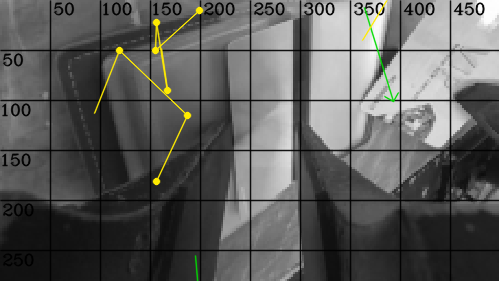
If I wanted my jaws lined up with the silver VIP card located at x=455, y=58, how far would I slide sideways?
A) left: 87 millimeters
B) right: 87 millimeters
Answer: B)
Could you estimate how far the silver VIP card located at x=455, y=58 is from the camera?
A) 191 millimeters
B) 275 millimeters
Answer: A)
